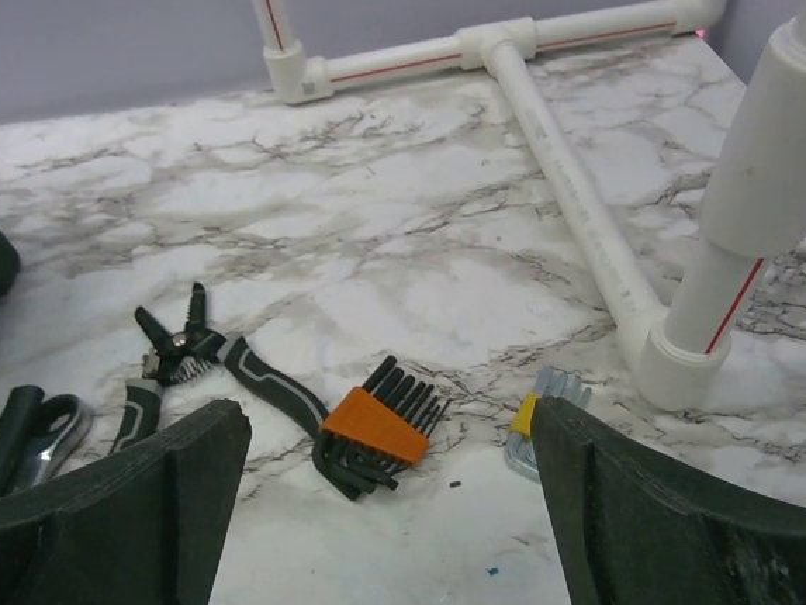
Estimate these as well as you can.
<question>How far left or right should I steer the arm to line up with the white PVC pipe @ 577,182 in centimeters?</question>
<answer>right 11.4cm</answer>
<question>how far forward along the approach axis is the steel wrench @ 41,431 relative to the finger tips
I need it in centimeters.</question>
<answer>7.4cm</answer>
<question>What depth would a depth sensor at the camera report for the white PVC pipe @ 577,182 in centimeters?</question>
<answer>35.0cm</answer>
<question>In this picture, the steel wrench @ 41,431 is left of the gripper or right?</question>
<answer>left</answer>
